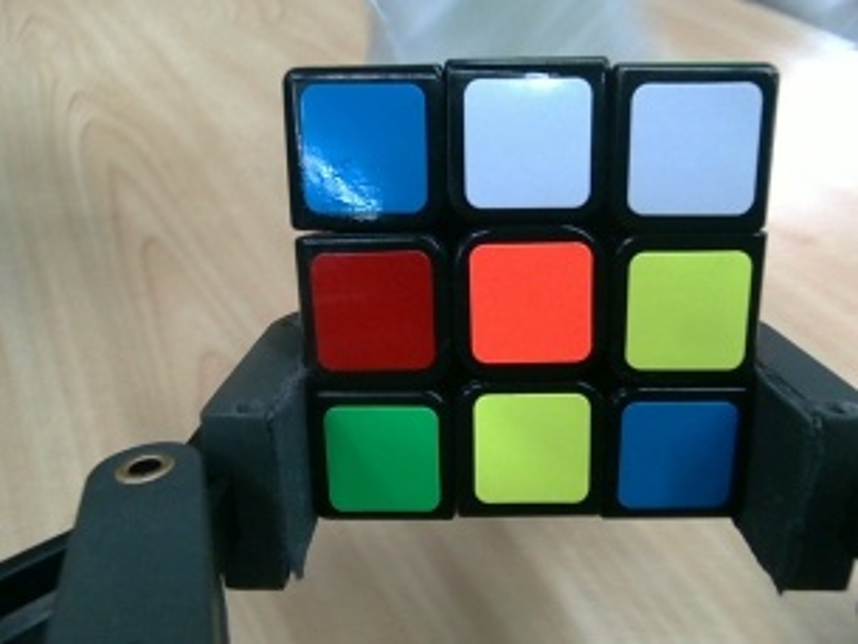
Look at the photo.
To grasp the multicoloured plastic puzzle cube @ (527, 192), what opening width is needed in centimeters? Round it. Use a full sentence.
The real width of the multicoloured plastic puzzle cube @ (527, 192) is roughly 6 cm.
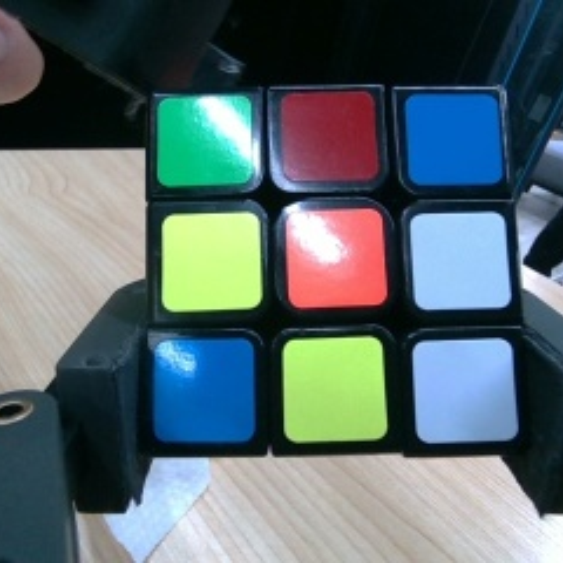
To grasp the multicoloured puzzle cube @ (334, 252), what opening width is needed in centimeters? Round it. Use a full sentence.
The real width of the multicoloured puzzle cube @ (334, 252) is roughly 5 cm.
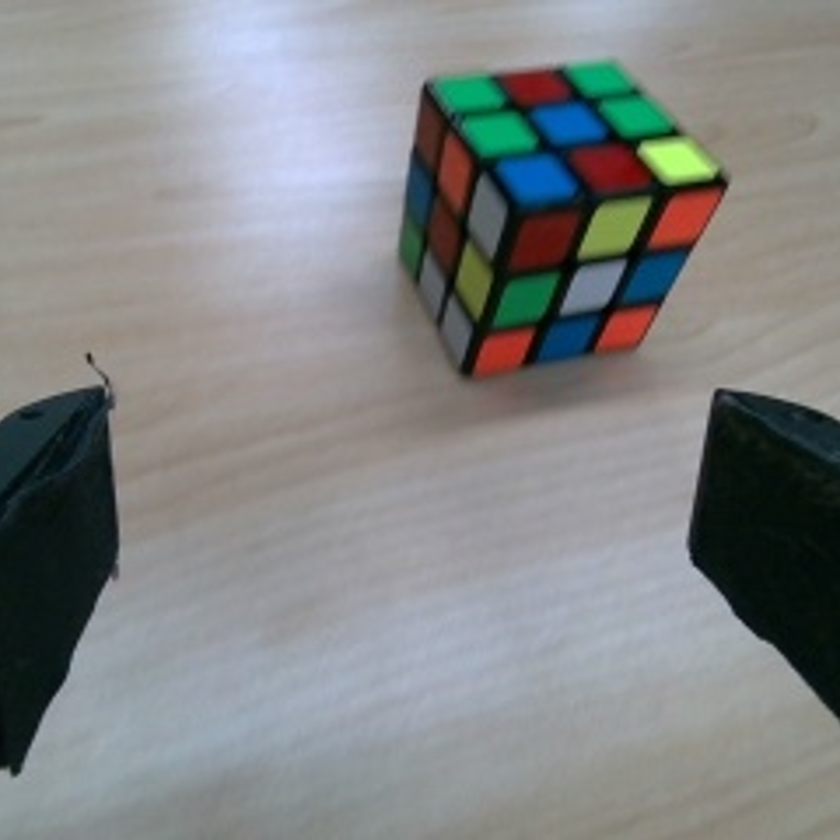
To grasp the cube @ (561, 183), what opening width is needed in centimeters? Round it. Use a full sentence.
The real width of the cube @ (561, 183) is roughly 8 cm.
